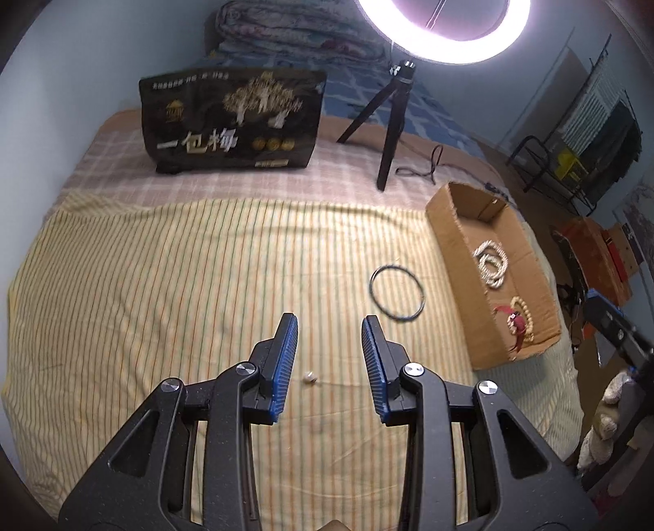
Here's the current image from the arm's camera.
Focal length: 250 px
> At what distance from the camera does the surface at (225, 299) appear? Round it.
23 centimeters
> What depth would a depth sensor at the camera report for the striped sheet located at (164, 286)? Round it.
21 centimeters
